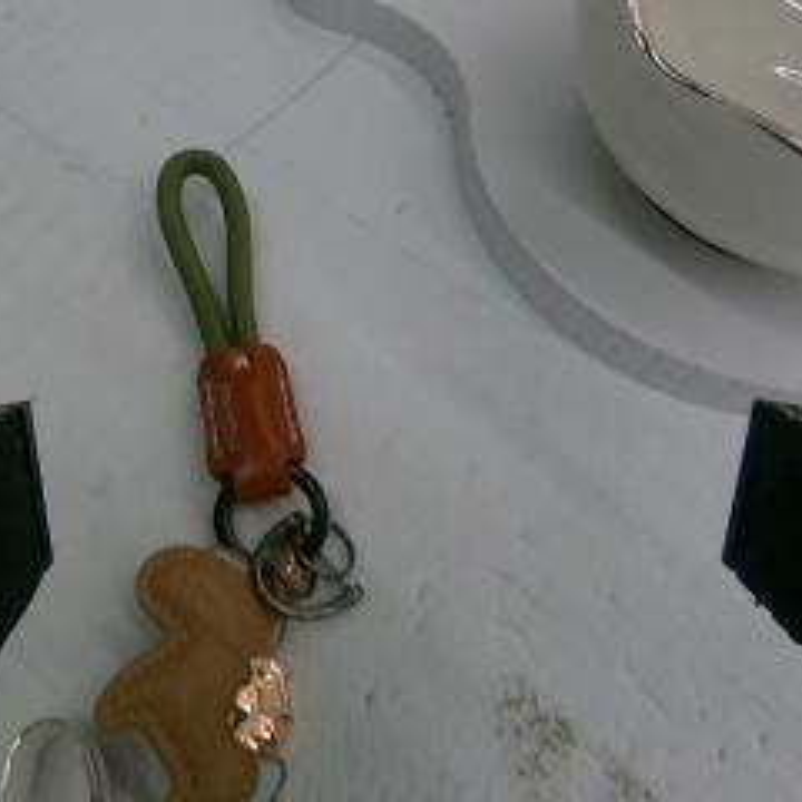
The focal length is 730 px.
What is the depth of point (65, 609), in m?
0.163
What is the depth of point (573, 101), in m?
0.224
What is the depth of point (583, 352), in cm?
19.9
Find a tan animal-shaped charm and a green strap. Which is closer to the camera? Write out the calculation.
Tan animal-shaped charm: pixel (172, 693), depth ≈ 14.5 cm
Green strap: pixel (192, 162), depth ≈ 21.2 cm
Comparison: 14.5 < 21.2
Answer: tan animal-shaped charm
